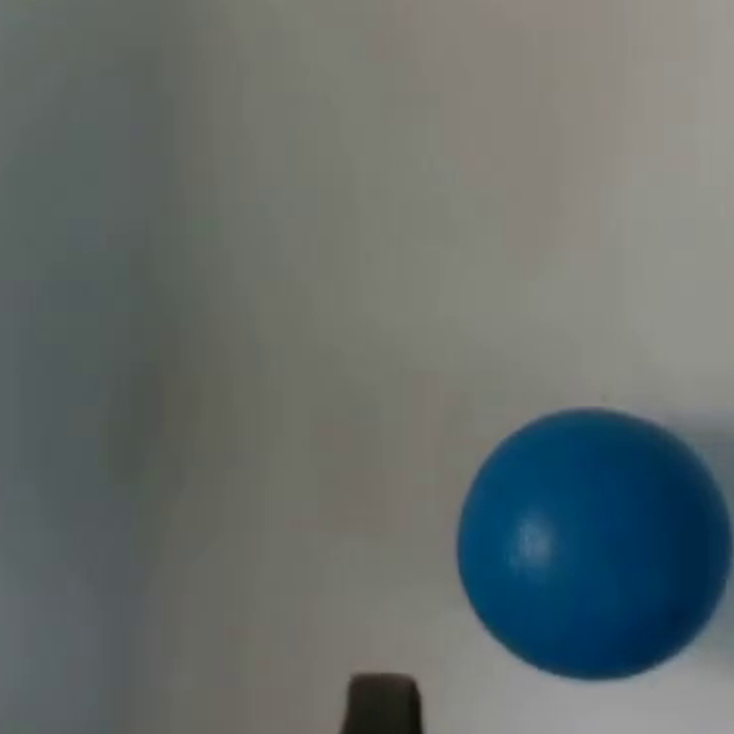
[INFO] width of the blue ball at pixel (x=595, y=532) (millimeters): 43
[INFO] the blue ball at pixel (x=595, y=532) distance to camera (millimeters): 182
